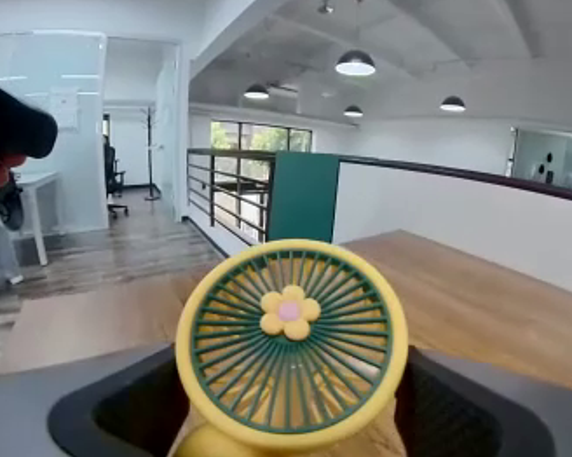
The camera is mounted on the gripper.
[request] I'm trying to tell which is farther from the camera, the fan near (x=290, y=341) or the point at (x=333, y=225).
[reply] The point at (x=333, y=225).
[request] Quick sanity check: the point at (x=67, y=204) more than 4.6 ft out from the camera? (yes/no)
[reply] Yes.
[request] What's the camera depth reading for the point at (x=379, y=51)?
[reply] Roughly 15.9 ft.
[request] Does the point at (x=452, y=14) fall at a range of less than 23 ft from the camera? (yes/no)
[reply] Yes.
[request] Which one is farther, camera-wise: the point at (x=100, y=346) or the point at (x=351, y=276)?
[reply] The point at (x=100, y=346).
